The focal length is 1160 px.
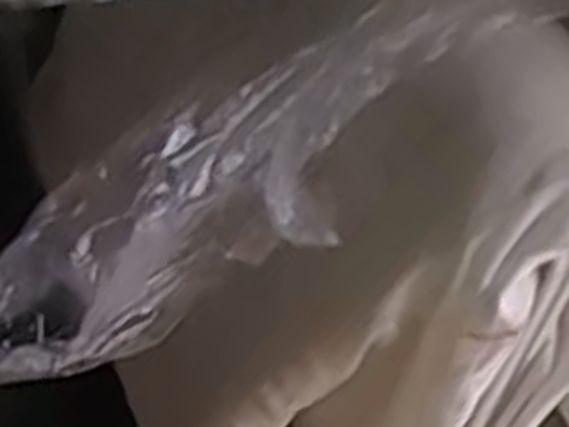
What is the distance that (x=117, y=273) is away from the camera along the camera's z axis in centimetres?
44.5

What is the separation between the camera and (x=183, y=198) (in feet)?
1.471

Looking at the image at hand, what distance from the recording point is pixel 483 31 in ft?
1.477

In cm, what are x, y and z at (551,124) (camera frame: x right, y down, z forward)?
(9.9, -3.3, 44.8)

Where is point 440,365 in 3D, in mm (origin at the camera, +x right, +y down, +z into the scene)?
(65, 64, 500)

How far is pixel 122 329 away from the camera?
1.615 ft

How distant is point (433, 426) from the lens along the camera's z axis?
539 millimetres

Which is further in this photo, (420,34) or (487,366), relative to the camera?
(487,366)

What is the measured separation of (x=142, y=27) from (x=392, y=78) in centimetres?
32.4

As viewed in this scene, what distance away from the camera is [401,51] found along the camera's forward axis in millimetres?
451

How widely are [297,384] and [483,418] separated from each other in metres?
0.089

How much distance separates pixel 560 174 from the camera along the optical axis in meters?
0.437

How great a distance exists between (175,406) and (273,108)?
249 millimetres

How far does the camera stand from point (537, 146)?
17.56 inches

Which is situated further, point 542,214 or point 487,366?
point 487,366

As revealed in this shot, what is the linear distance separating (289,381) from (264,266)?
0.230ft

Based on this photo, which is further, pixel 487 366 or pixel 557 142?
pixel 487 366

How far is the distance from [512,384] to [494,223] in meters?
0.120

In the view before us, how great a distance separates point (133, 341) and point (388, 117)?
0.147m

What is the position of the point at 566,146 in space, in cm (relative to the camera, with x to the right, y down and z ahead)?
(10.4, -2.5, 44.7)

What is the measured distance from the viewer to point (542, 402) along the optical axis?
0.538 metres
